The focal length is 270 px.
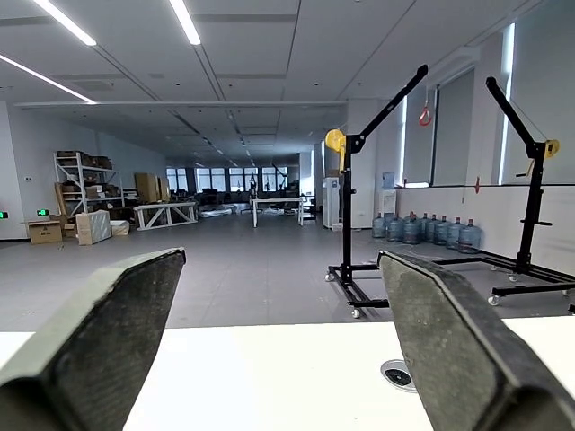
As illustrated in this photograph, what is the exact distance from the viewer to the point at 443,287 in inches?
2.54

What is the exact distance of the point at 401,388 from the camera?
315mm

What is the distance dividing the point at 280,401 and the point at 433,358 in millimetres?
283

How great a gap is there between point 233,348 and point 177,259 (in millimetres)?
350

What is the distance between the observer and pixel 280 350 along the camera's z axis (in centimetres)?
39.2

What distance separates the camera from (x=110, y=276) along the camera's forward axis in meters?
0.065

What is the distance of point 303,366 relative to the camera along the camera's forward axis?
35.6cm

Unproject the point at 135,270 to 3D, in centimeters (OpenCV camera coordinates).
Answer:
(-3.8, 0.9, 6.9)

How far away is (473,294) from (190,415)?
320mm

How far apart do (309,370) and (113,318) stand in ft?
1.099

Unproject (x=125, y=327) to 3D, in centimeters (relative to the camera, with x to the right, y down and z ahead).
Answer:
(-3.8, 2.2, 6.4)

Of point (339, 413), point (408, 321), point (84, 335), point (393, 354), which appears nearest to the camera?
point (84, 335)

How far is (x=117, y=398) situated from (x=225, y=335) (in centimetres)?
40.3

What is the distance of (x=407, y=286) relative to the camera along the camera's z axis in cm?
7.7

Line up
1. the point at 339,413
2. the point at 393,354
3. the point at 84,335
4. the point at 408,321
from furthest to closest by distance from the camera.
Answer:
the point at 393,354
the point at 339,413
the point at 408,321
the point at 84,335

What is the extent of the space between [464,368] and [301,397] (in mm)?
294

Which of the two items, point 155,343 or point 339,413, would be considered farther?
point 339,413

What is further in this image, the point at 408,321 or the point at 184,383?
the point at 184,383

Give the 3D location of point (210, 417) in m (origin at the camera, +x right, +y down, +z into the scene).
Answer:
(-0.079, 0.189, 0.282)

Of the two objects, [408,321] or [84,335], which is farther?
[408,321]

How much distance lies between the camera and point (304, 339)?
416 millimetres

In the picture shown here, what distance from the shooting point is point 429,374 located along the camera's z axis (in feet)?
0.219

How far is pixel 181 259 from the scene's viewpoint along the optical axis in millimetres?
94
